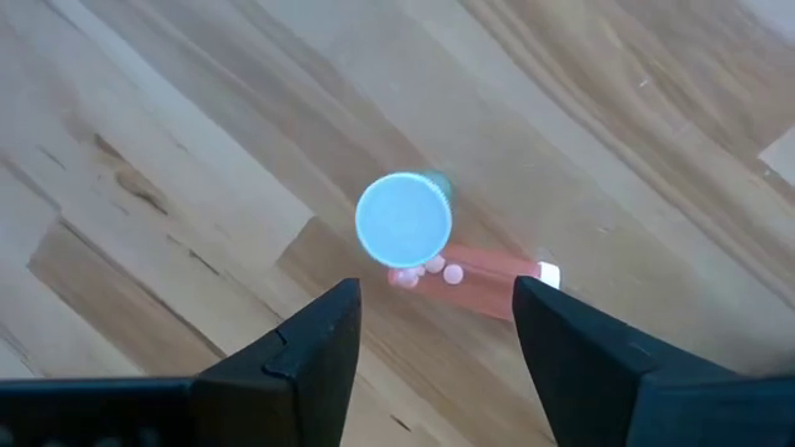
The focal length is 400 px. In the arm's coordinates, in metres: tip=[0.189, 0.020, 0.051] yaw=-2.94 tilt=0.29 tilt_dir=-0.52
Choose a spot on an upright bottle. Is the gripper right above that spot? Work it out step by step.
Upright bottle: pixel (403, 220)
Spot straight below the gripper: (463, 241)
Offset right in the image ≈ -0.011 m
Offset up in the image ≈ 0.019 m
Image right, in the arm's axes = (cos(yaw), sin(yaw)) = (cos(-2.94), sin(-2.94)) = (-0.980, -0.200)
Image up, in the arm's axes = (-sin(yaw), cos(yaw)) = (0.200, -0.980)
Move = offset right · image right + offset up · image up = -0.011 · (-0.980, -0.200) + 0.019 · (0.200, -0.980) = (0.015, -0.016) m
Goal = tip + move = (0.189, 0.020) + (0.015, -0.016) = (0.204, 0.004) m
Length of the move = √(0.015² + (-0.016)²) = 0.022 m
Lined up (within 0.02 m)? 0.022 ≥ 0.02, so no
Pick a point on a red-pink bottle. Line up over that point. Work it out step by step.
Red-pink bottle: pixel (478, 266)
Spot straight below the gripper: (463, 241)
Offset right in the image ≈ 0.007 m
Offset up in the image ≈ -0.011 m
Image right, in the arm's axes = (cos(yaw), sin(yaw)) = (cos(-2.94), sin(-2.94)) = (-0.980, -0.200)
Image up, in the arm's axes = (-sin(yaw), cos(yaw)) = (0.200, -0.980)
Move = offset right · image right + offset up · image up = 0.007 · (-0.980, -0.200) + (-0.011) · (0.200, -0.980) = (-0.009, 0.009) m
Goal = tip + move = (0.189, 0.020) + (-0.009, 0.009) = (0.180, 0.029) m
Length of the move = √((-0.009)² + 0.009²) = 0.013 m
Lined up before moving (within 0.02 m)? 0.013 < 0.02, so yes
